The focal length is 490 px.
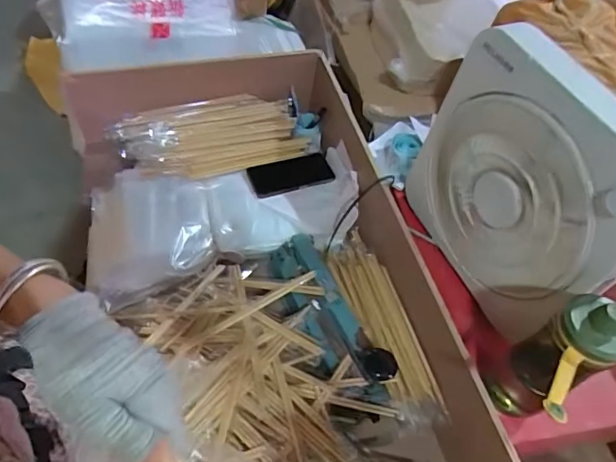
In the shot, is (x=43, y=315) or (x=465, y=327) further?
(x=465, y=327)

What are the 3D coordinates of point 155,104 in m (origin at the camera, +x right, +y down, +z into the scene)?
(-0.312, -0.258, 0.994)

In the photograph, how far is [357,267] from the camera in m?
0.85

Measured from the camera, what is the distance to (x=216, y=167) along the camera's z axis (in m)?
0.96

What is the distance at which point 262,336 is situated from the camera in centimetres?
75.6

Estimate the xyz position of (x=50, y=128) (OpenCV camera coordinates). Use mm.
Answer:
(-931, -369, 1745)

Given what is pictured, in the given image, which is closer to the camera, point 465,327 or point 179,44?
point 465,327

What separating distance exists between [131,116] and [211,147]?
0.17 meters

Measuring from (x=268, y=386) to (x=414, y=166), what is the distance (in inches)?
17.37

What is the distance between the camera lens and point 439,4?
165.6 centimetres

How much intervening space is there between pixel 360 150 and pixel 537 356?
512 mm

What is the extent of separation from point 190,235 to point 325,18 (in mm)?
1191

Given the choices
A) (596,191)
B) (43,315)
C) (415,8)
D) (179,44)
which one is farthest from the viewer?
(415,8)

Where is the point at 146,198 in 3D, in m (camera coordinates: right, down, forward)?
(-0.296, -0.061, 0.895)

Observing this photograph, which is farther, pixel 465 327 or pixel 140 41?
pixel 140 41

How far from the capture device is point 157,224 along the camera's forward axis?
2.845ft

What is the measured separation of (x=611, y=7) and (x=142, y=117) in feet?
3.25

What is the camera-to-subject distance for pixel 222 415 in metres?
0.69

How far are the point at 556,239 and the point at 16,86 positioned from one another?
1.88 metres

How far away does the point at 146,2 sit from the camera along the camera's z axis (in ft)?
4.05

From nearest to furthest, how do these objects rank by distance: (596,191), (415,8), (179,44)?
(596,191), (179,44), (415,8)

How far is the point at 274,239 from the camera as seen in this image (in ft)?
2.88

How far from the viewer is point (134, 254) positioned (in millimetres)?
863
